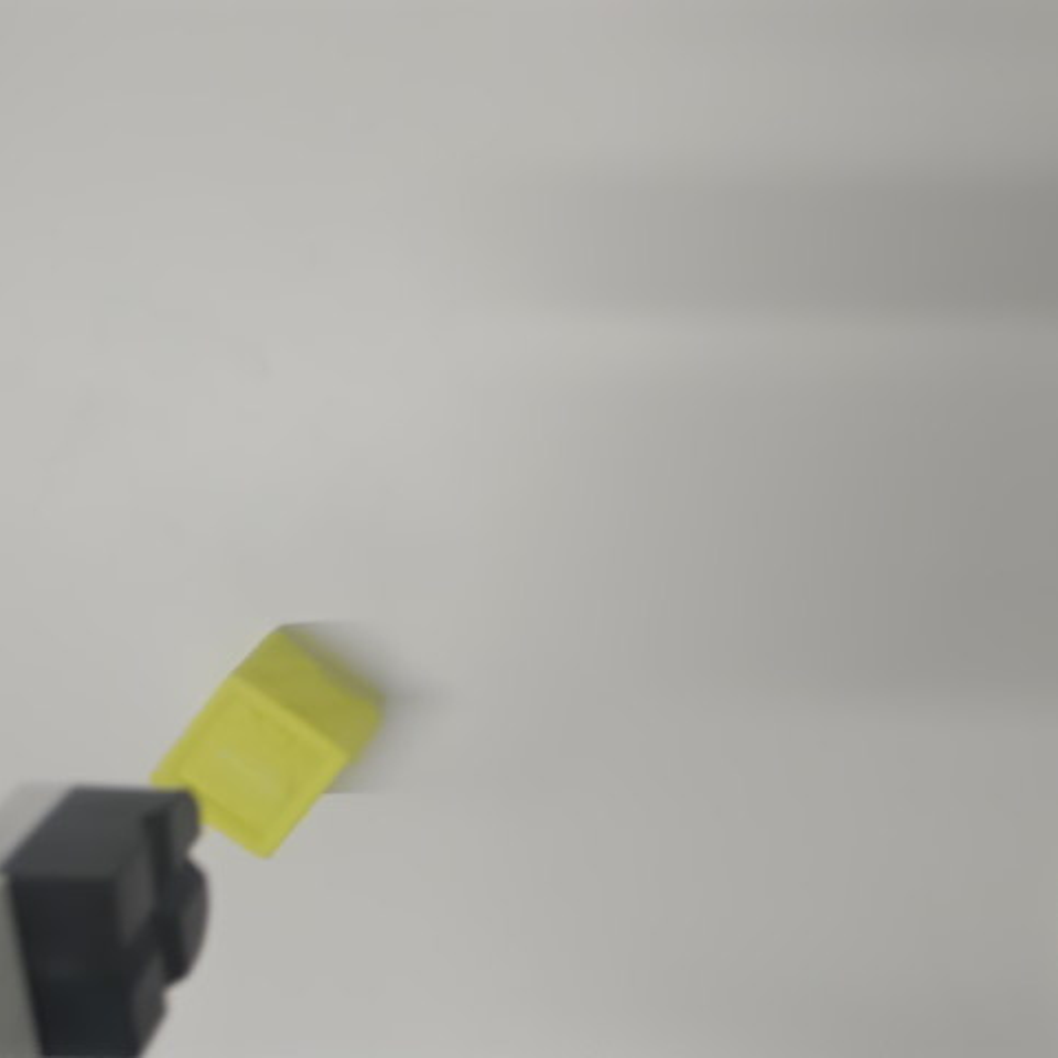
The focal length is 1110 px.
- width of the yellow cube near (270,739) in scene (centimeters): 5.5
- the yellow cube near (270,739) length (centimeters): 8.3
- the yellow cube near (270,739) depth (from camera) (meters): 0.416
